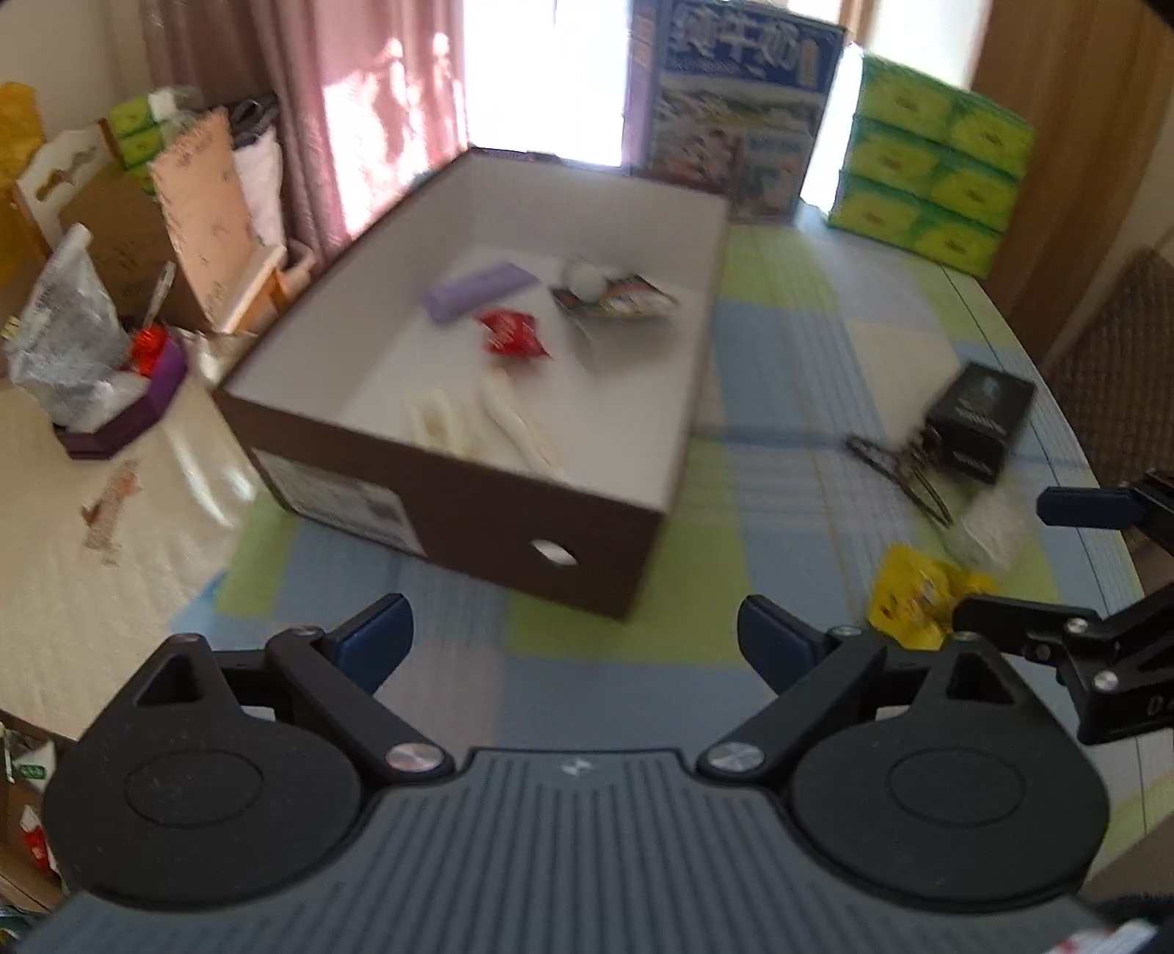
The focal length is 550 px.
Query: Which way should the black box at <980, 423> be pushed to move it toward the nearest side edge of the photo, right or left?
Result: Right
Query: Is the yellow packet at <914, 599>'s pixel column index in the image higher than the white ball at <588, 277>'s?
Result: Yes
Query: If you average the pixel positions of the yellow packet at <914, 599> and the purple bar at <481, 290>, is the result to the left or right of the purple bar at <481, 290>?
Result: Right
